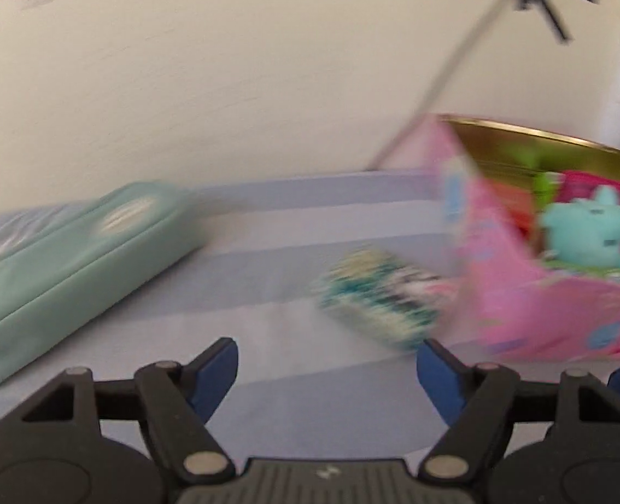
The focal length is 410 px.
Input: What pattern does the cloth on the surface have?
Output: It has wide stripes alternating between grey-lavender and white.
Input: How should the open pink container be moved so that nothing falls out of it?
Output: Keep it level and lift it slowly, since its top is open.
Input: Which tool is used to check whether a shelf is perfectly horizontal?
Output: A spirit level
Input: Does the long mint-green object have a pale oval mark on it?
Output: Yes, near one end.
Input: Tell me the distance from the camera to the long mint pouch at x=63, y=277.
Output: about 0.215 meters
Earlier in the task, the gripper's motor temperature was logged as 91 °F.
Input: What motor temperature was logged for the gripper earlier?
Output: The gripper's motor temperature was logged as 91 °F.
